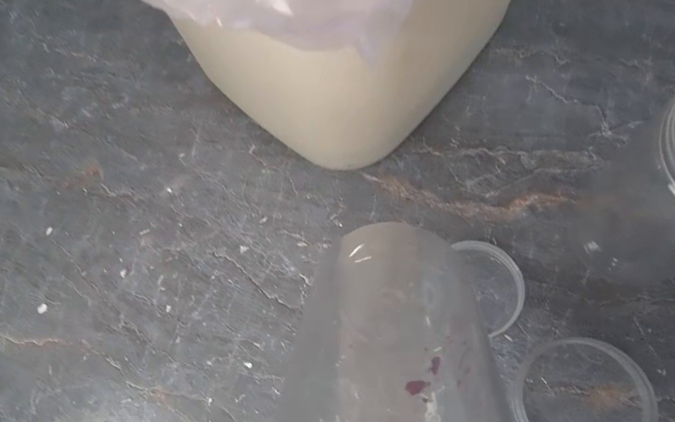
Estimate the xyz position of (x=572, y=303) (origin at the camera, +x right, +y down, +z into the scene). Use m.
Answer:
(0.135, 0.054, 0.308)

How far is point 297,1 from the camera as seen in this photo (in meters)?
0.12

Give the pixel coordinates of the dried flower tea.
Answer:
(418, 385)

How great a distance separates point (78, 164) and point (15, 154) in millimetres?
67

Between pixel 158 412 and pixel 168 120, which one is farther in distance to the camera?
pixel 168 120

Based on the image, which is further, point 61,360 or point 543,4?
point 543,4

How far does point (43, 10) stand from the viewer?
0.43m

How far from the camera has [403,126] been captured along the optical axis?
1.020ft

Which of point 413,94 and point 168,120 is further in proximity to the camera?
point 168,120

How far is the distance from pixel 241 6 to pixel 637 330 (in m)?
0.29

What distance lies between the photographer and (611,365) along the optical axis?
0.965 feet

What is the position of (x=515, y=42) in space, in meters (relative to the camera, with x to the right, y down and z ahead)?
(0.117, -0.105, 0.369)

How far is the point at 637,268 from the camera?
0.976 ft

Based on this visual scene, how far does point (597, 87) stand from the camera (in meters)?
0.35

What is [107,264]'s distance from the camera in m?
0.34

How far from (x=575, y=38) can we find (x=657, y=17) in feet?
0.16

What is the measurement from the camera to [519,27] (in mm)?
373

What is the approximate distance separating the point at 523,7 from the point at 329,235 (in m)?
0.20
